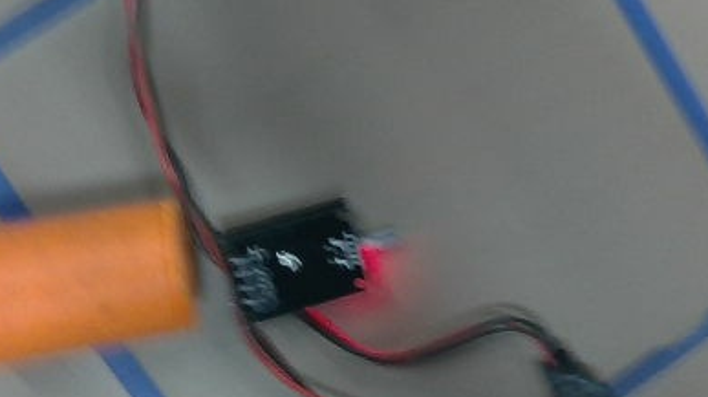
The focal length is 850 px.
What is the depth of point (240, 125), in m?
0.320
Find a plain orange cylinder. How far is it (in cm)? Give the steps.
Location: (24, 289)
Edge pixels: (46, 218), (69, 347)
Size in the image = √((69 - 46)² + (347 - 218)²) = 131 px
True size ≈ 4.4 cm
Depth = focal length × true size / size in the image = 850 × 4.4 / 131 = 28.5 cm
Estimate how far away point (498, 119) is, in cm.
33.0
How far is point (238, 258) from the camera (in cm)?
30.6
